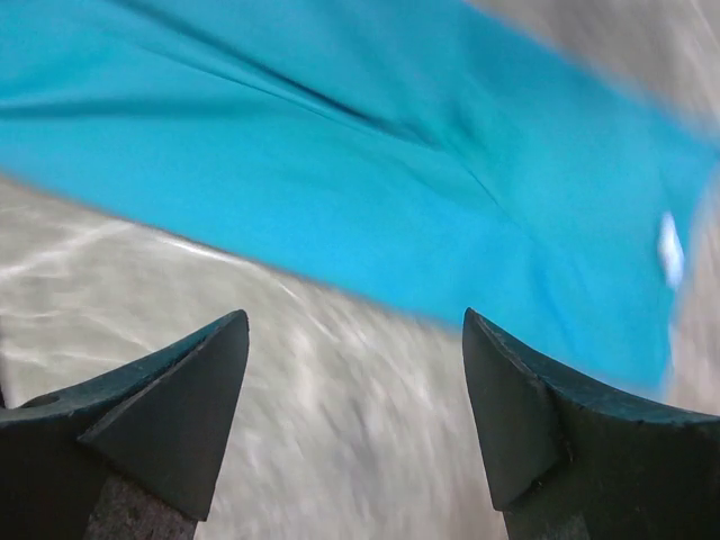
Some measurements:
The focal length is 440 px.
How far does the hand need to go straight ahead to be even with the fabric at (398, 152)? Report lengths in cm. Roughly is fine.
Only counting the approach direction, the fabric at (398, 152) is forward of the fingertip plane by 16 cm.
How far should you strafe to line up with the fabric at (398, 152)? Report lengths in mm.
Measured left/right from the fingertips, the fabric at (398, 152) sits 24 mm to the right.
